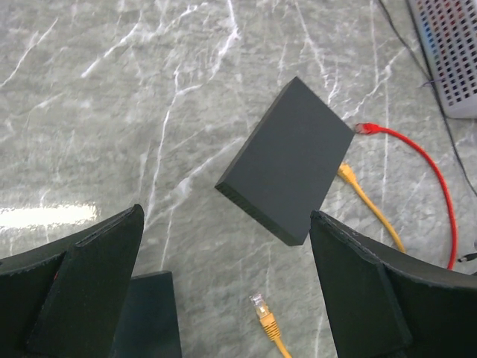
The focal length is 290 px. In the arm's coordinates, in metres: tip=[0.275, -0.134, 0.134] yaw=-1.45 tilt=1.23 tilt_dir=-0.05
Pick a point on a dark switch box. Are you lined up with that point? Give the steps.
Dark switch box: pixel (279, 178)
Where the gripper would land if lowered straight down: (170, 238)
Error right in the image ≈ 0.095 m
Error up in the image ≈ 0.061 m
Image right, in the arm's axes = (cos(yaw), sin(yaw)) = (cos(-1.45), sin(-1.45)) = (0.121, -0.993)
Image up, in the arm's axes = (-sin(yaw), cos(yaw)) = (0.993, 0.121)
Move = error right * image right + error up * image up = 0.095 * (0.121, -0.993) + 0.061 * (0.993, 0.121) = (0.072, -0.087) m
New position = tip + move = (0.275, -0.134) + (0.072, -0.087) = (0.347, -0.221) m
Distance to move = sqrt(0.072^2 + (-0.087)^2) = 0.113 m
Lined up (within 0.02 m)? 0.113 >= 0.02, so no
